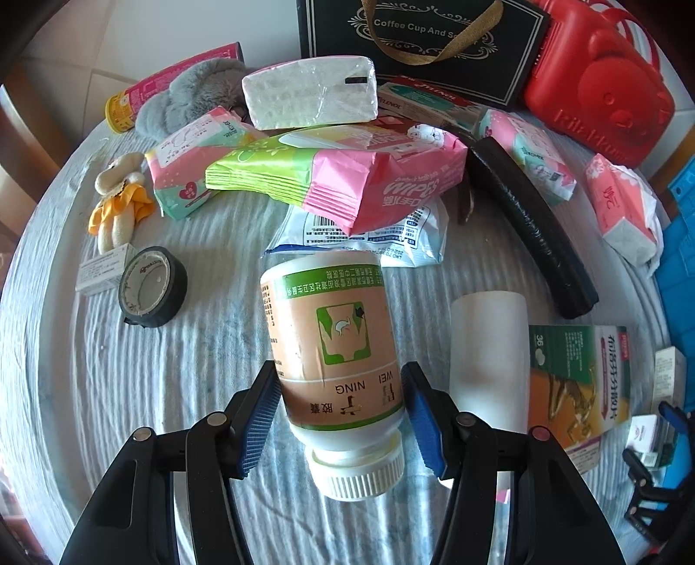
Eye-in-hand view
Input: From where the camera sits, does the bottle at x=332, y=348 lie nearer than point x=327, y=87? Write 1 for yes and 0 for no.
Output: 1
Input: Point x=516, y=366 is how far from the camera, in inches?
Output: 4.3 inches
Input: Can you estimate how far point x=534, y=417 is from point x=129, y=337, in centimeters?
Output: 28.0 centimeters
